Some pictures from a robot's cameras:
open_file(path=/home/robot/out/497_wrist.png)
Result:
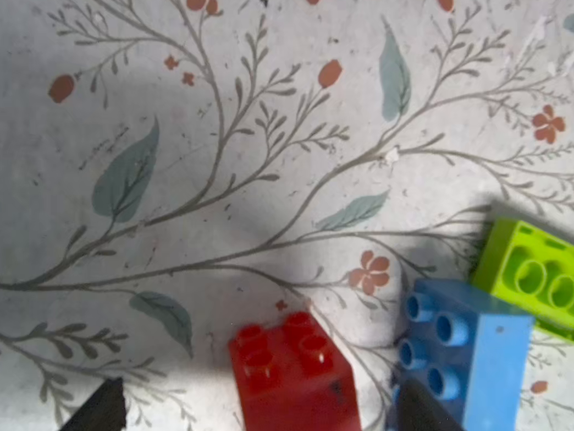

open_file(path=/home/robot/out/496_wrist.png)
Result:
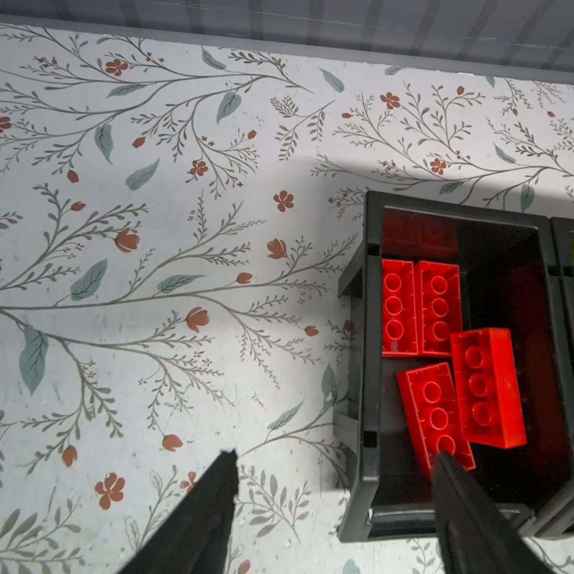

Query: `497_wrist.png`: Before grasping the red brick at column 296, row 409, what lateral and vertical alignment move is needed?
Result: 0.4 in right and 0.2 in down.
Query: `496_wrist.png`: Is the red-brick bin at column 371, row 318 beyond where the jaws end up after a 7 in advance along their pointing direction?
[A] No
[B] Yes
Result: A
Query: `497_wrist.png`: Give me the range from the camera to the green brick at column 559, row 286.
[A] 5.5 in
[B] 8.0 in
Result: A
